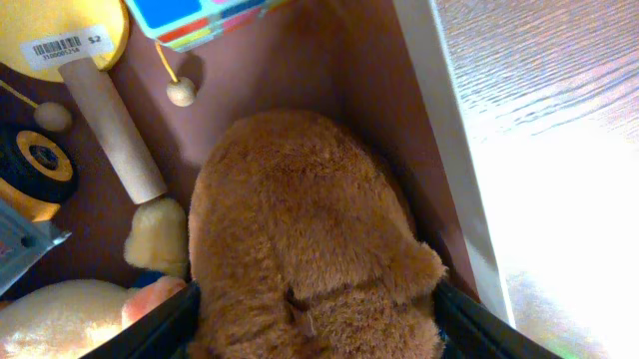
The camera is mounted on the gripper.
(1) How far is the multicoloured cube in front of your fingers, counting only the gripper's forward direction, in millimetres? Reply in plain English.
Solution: The forward distance from the fingertips along the approach axis to the multicoloured cube is 27 millimetres.
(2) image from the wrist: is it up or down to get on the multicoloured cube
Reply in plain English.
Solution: To point straight at the multicoloured cube, the robot's hand shifts in its camera picture up.
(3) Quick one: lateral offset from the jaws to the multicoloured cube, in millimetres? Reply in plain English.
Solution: The arm's lateral step to align the jaws with the multicoloured cube is 37 millimetres left.
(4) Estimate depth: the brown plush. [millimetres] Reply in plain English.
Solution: From where the picture was taken, the brown plush is about 77 millimetres away.
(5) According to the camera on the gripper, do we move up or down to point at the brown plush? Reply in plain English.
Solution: Going by the hand-eye camera, the hand must shift toward the brown plush up.
